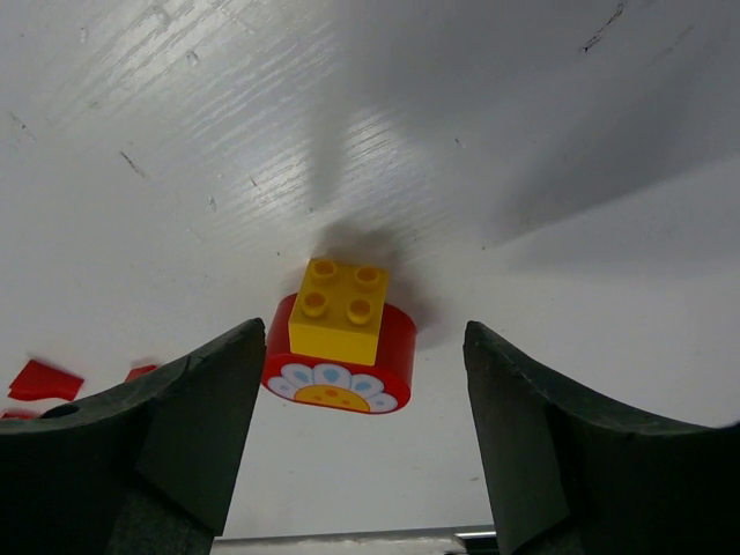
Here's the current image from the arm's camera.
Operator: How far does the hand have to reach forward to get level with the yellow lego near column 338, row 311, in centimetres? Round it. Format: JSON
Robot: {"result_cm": 1}
